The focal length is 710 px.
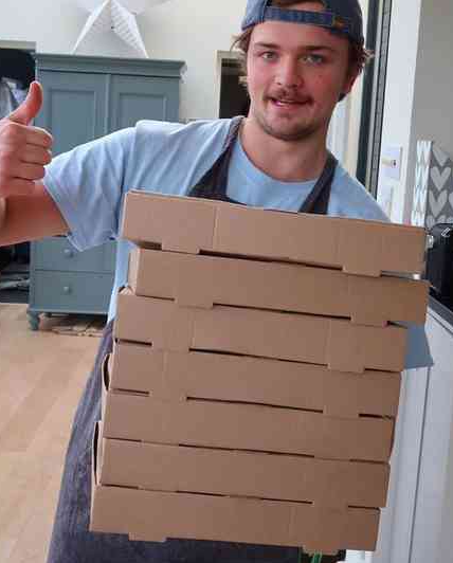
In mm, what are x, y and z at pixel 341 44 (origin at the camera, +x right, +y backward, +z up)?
(172, -1061, 355)

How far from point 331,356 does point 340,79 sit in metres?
0.45

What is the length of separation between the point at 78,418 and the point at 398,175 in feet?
3.91

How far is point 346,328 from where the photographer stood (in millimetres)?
884

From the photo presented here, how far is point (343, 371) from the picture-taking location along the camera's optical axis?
90cm

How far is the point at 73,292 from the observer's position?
16.3 feet

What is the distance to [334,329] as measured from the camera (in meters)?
0.88

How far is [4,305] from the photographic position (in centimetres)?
553

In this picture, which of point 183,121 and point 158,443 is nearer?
point 158,443

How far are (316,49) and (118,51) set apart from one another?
4.42 meters

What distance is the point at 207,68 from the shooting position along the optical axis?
5.24 m

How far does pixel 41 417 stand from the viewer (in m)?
3.44

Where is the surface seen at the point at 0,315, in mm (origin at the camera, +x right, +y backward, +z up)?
(-1650, -5231, -250)

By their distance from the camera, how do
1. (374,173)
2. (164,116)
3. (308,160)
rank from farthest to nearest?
(164,116)
(374,173)
(308,160)

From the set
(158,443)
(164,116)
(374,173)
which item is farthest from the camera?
(164,116)

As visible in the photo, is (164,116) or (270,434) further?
(164,116)

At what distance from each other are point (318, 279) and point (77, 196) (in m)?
0.44

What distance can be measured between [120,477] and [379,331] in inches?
14.8

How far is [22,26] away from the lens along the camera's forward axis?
5183 millimetres

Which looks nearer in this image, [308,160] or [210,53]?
[308,160]

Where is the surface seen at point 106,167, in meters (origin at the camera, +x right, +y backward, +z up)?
(-0.19, -1.12, 0.18)

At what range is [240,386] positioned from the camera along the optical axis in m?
0.89

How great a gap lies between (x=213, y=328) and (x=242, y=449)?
16 centimetres
